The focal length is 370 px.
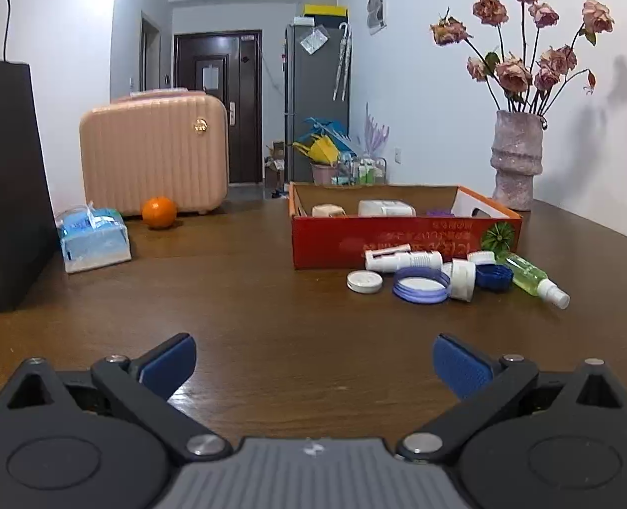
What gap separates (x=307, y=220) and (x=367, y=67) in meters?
2.515

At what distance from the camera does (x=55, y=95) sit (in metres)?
2.215

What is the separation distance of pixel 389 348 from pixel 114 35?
3.106m

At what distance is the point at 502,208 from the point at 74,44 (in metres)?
3.098

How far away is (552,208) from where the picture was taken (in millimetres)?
843

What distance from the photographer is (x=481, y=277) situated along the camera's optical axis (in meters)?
0.412

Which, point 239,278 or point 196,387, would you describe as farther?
point 239,278

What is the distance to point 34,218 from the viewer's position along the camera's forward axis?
43.5 centimetres

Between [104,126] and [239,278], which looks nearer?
[239,278]

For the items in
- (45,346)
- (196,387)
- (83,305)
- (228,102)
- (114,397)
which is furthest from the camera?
(228,102)

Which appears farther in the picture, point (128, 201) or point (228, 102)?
point (228, 102)

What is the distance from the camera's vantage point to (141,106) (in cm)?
60.8

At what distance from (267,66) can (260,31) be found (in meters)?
0.511

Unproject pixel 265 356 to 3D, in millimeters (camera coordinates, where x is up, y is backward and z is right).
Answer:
(-85, -303, -40)

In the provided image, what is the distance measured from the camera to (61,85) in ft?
7.212

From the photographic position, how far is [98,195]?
0.646 m

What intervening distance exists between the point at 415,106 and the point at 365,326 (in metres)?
1.769

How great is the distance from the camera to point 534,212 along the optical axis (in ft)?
2.616

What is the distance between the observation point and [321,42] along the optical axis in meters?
2.886

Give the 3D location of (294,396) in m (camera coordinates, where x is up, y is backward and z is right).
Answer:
(-0.103, -0.257, -0.014)

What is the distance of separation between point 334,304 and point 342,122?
306.1cm

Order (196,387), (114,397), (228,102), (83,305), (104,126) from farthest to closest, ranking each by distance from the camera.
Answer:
(228,102) > (104,126) > (83,305) > (196,387) > (114,397)

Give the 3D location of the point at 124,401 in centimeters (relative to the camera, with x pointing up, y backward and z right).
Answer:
(-3.2, -6.9, -4.1)
